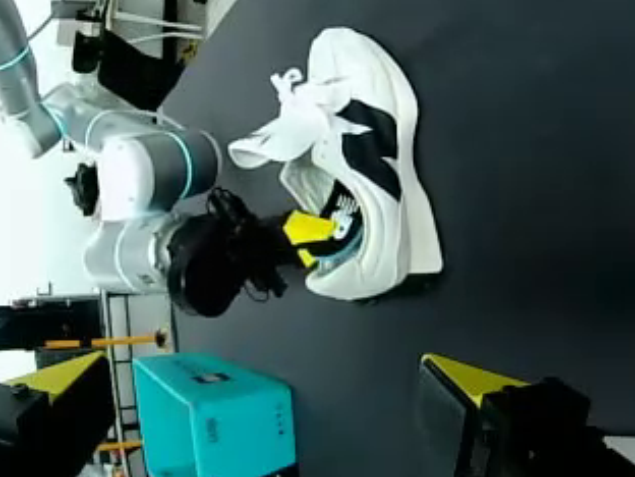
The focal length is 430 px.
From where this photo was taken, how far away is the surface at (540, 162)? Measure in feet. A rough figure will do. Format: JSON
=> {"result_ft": 1}
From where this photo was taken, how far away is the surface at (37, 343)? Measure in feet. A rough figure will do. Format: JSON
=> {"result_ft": 7}
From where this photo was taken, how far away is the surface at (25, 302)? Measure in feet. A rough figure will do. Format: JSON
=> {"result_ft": 8}
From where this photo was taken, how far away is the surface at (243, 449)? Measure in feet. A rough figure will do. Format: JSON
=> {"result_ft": 2}
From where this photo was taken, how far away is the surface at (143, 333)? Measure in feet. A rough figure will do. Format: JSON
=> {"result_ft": 10}
